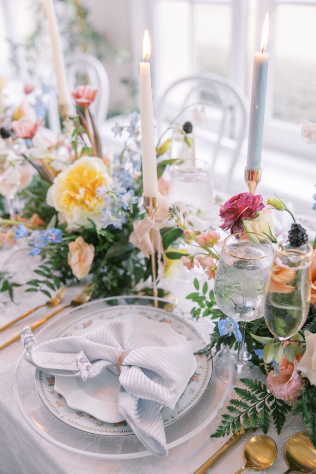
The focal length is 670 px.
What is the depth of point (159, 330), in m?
1.125
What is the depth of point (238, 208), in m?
0.936
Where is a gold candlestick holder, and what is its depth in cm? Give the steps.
Pixel: (151, 211)
Edge pixels: (150, 197), (156, 307)
Apparent size = sqrt((156 - 150)**2 + (307 - 197)**2) = 110 px
True size ~ 18.2 cm
Distance from the camera = focal length * true size / apparent size = 670 * 18.2 / 110 = 110.9 cm
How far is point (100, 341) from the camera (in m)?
1.057
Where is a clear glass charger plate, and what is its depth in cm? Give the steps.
Pixel: (110, 442)
Edge pixels: (15, 391), (224, 402)
Apparent size = sqrt((224 - 15)**2 + (402 - 391)**2) = 209 px
True size ~ 30.5 cm
Distance from the camera = focal length * true size / apparent size = 670 * 30.5 / 209 = 97.8 cm
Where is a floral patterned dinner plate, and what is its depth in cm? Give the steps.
Pixel: (122, 425)
Edge pixels: (44, 402), (204, 341)
Apparent size = sqrt((204 - 44)**2 + (402 - 341)**2) = 171 px
True size ~ 26.0 cm
Distance from the camera = focal length * true size / apparent size = 670 * 26.0 / 171 = 101.9 cm
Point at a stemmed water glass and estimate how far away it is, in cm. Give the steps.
Pixel: (243, 281)
Edge pixels: (238, 374), (246, 232)
Apparent size = sqrt((246 - 238)**2 + (374 - 232)**2) = 142 px
True size ~ 19.9 cm
Distance from the camera = focal length * true size / apparent size = 670 * 19.9 / 142 = 93.9 cm
